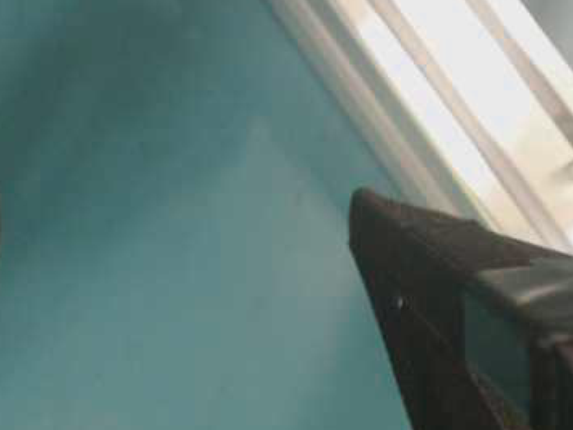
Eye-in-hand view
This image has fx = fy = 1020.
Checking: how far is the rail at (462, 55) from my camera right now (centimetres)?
Maybe 31.5 centimetres.
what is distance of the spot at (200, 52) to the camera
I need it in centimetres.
Roughly 31.5 centimetres.
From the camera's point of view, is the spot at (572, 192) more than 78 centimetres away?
no
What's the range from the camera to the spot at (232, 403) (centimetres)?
Roughly 28.7 centimetres.
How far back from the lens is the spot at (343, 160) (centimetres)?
Approximately 32.4 centimetres.
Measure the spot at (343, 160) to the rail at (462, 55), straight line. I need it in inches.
roughly 1.9 inches
